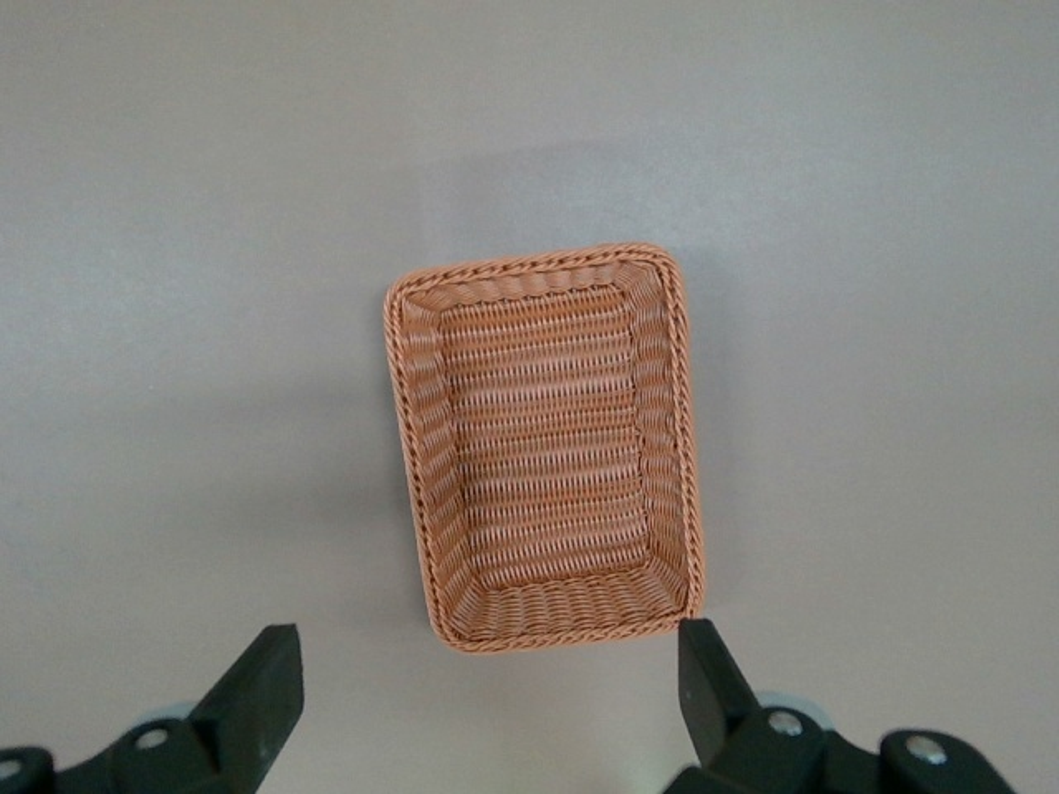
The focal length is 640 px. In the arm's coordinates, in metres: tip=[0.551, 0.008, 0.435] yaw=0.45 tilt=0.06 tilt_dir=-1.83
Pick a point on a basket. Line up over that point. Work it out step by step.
Basket: pixel (548, 447)
Going straight down, the gripper lands at: (534, 389)
Gap right in the picture: about 0.012 m
Gap up in the picture: about -0.055 m
Picture right, in the arm's axes = (cos(yaw), sin(yaw)) = (cos(0.45), sin(0.45)) = (0.900, 0.435)
Picture up, in the arm's axes = (-sin(yaw), cos(yaw)) = (-0.435, 0.900)
Move = gap right * picture right + gap up * picture up = 0.012 * (0.900, 0.435) + (-0.055) * (-0.435, 0.900) = (0.035, -0.044) m
Target = tip + move = (0.551, 0.008) + (0.035, -0.044) = (0.586, -0.036) m
Distance to move = sqrt(0.035^2 + (-0.044)^2) = 0.056 m
Lined up to begin with (within 0.02 m)? 0.056 >= 0.02, so no
